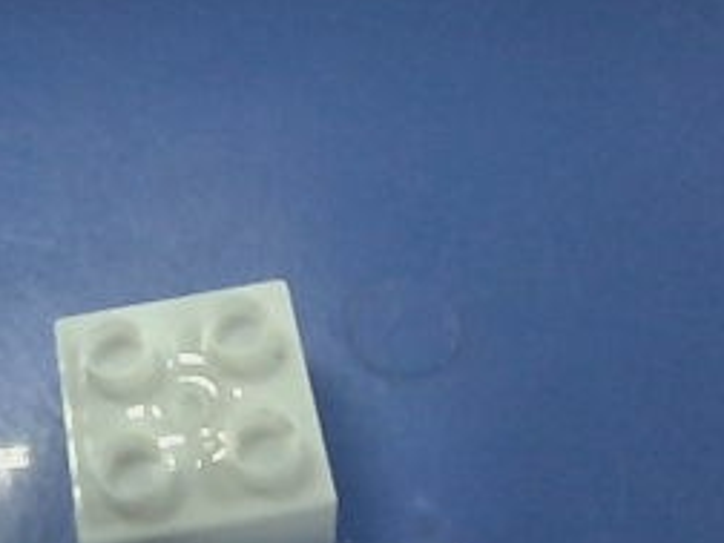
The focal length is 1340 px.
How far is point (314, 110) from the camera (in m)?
0.221
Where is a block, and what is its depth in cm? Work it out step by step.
Position in the image: (199, 455)
Opposite edges: (71, 455), (314, 411)
Span in the image = √((314 - 71)² + (455 - 411)²) = 247 px
Actual span ≈ 3.1 cm
Distance from the camera = focal length × actual span / span in the image = 1340 × 3.1 / 247 = 16.8 cm
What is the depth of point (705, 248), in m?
0.203
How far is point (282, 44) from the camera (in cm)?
22.9
